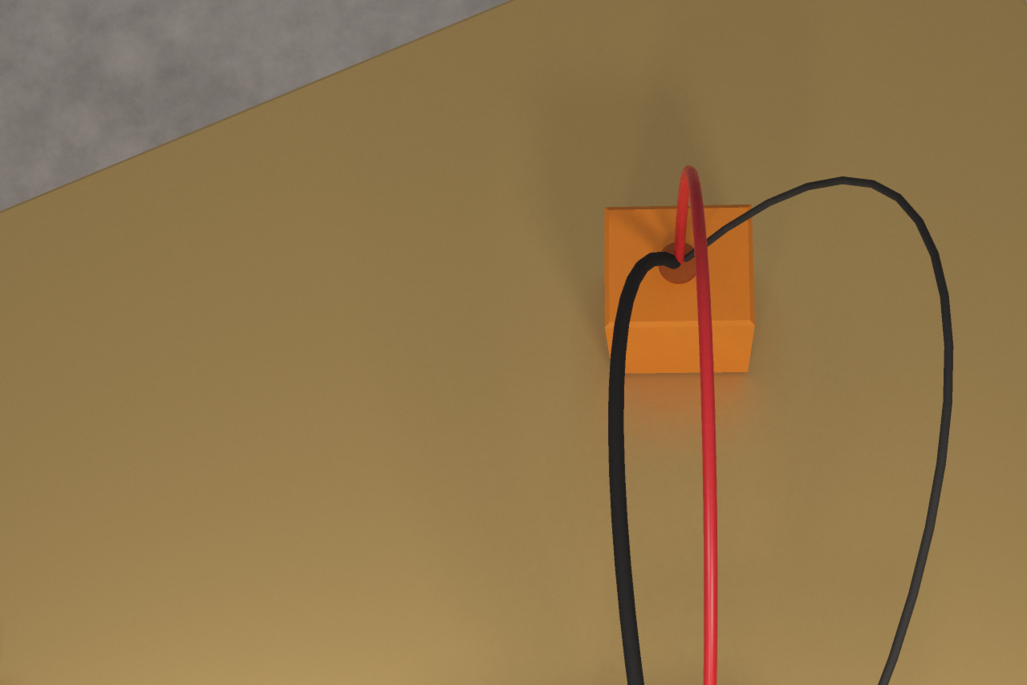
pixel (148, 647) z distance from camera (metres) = 0.916
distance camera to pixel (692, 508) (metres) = 0.910
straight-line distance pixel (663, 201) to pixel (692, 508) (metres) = 0.154
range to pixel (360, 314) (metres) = 0.947
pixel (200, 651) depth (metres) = 0.914
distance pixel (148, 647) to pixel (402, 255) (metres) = 0.227
